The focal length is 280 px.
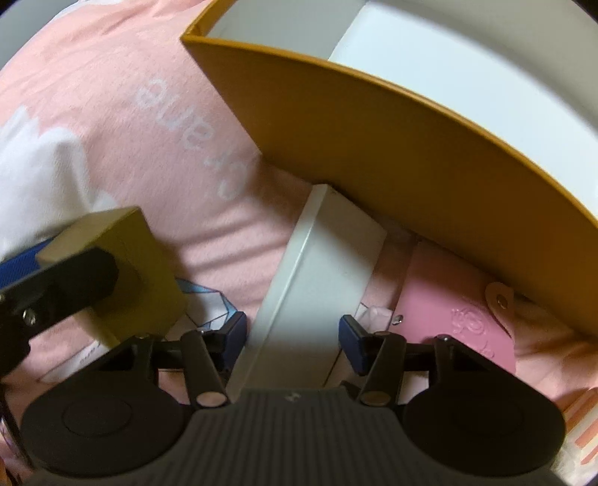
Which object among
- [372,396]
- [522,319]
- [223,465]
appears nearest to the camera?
[223,465]

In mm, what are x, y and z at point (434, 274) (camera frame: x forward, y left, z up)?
(128, -69, -11)

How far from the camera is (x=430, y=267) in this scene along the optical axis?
13.1 cm

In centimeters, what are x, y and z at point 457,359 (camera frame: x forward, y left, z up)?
(7.1, -4.9, -3.3)

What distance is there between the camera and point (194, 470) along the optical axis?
34 mm

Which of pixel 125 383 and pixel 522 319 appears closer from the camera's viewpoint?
pixel 125 383

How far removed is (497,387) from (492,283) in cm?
9.1

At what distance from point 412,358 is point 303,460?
2.11 inches

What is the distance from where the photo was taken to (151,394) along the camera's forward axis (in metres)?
0.054

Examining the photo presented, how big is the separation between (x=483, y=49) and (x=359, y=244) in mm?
187

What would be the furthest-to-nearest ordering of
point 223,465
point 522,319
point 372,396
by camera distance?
point 522,319
point 372,396
point 223,465

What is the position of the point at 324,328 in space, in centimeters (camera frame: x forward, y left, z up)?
(13.1, -1.4, -3.7)

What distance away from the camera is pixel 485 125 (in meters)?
0.134

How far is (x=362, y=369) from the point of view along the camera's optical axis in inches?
3.48

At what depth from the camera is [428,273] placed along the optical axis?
0.129 meters

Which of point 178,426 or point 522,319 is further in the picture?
point 522,319

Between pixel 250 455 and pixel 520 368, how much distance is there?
0.161 metres

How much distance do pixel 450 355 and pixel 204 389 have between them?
0.070 m

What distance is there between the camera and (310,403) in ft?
0.181

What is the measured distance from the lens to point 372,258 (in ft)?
0.463

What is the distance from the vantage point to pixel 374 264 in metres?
0.142

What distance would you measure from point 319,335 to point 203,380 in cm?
7.6

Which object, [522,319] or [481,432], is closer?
[481,432]
